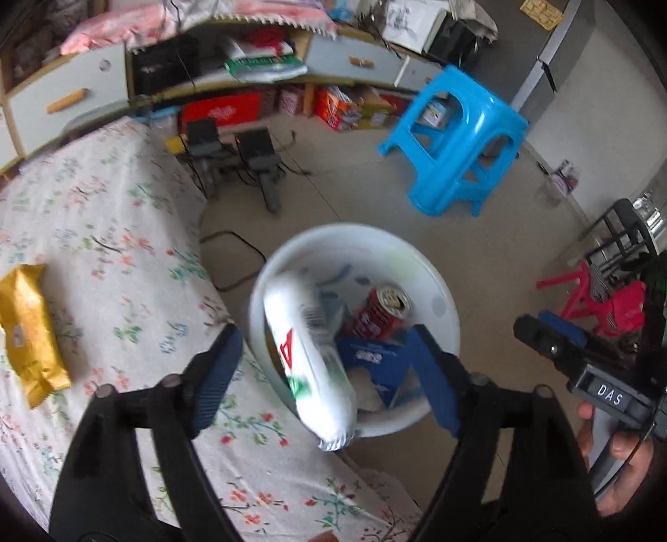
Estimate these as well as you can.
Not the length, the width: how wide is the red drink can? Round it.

about 2 inches

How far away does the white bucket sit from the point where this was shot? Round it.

about 9 inches

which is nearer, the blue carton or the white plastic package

the white plastic package

